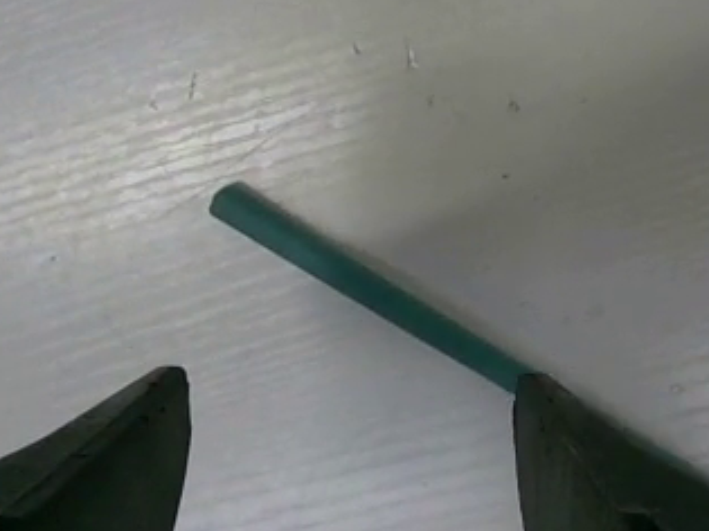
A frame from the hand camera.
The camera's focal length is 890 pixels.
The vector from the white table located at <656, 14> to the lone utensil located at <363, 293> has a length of 81 mm.
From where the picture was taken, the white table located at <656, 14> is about 168 mm away.
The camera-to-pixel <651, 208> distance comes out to 177 mm.
